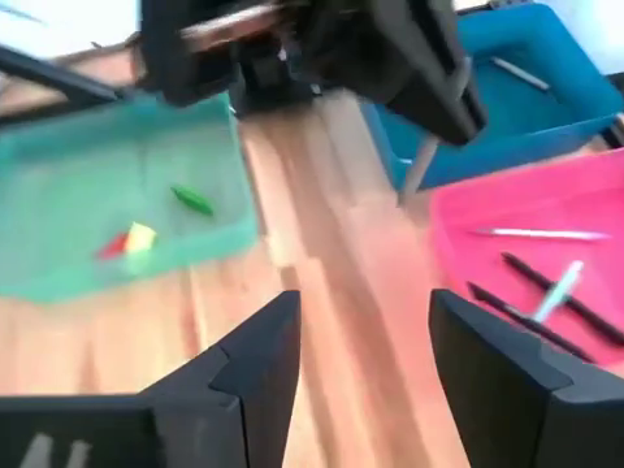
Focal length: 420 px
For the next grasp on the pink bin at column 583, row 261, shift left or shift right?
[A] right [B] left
[A] right
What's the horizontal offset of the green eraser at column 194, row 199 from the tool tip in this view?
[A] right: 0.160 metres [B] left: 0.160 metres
[B] left: 0.160 metres
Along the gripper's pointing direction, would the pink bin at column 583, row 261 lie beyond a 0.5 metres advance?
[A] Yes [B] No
[B] No
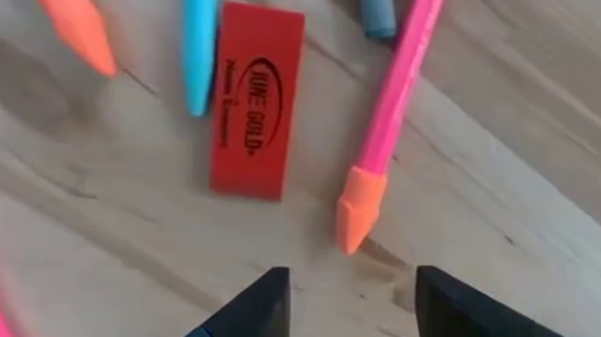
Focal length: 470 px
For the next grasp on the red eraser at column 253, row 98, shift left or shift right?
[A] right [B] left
[B] left
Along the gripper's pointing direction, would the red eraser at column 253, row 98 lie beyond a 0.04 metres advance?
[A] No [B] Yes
[A] No
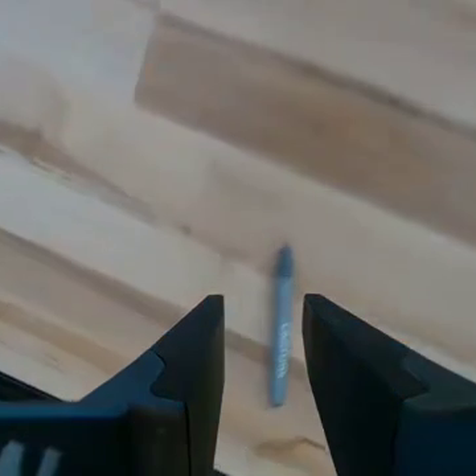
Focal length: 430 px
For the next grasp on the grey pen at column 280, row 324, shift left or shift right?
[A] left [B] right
[B] right
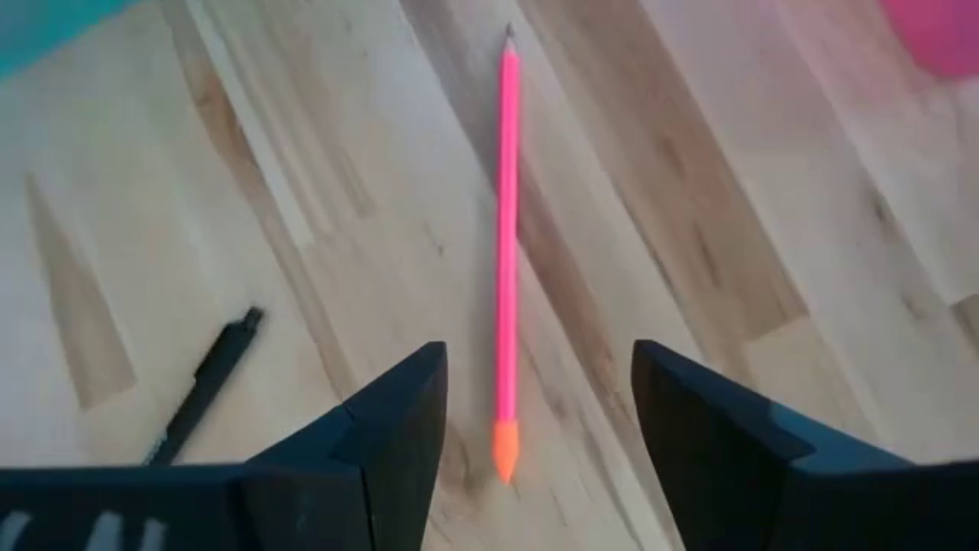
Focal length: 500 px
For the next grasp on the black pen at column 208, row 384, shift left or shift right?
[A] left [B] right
[A] left
